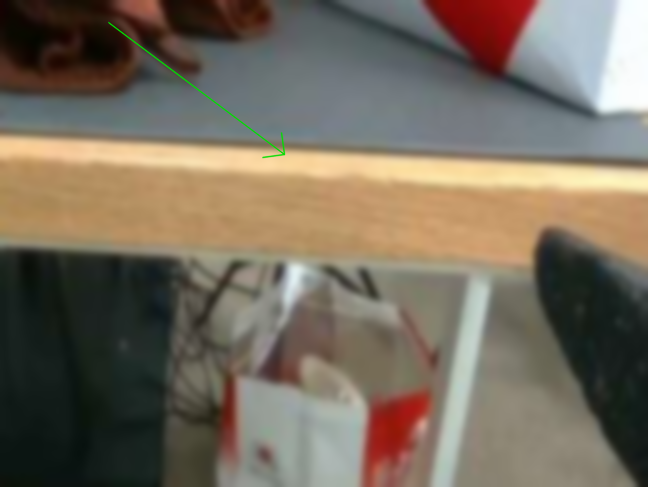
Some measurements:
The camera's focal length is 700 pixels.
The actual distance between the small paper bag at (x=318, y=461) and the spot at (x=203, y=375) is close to 50.1cm.
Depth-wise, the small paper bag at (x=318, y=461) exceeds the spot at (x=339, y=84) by 72.0cm.
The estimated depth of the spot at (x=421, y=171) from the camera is 23.6cm.
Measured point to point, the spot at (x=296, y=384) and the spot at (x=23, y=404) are 49.0cm apart.
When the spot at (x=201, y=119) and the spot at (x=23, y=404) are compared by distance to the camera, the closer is the spot at (x=201, y=119).
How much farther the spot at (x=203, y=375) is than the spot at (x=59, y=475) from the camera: 36.1cm.
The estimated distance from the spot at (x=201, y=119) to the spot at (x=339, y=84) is 7.6cm.
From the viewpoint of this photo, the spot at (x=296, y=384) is 122.7cm away.
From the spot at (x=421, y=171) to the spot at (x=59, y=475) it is 102.1cm.
